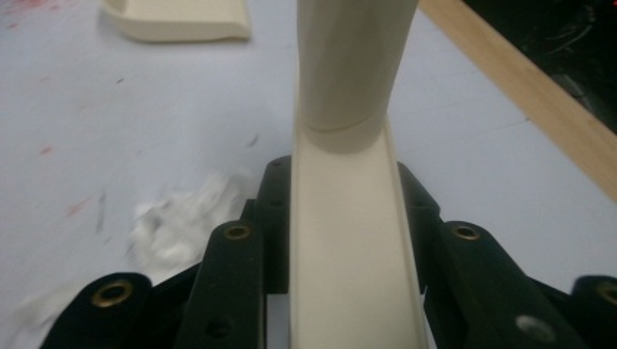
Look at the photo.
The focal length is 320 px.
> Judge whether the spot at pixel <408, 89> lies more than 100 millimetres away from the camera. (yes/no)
Yes.
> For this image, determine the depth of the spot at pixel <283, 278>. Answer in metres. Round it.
Around 0.08 metres.
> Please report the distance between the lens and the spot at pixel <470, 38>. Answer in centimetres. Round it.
Around 32 centimetres.
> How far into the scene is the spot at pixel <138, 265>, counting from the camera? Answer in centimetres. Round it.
Around 14 centimetres.
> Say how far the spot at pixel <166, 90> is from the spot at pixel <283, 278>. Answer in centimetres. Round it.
Around 17 centimetres.
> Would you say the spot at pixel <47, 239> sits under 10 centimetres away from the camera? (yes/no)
No.
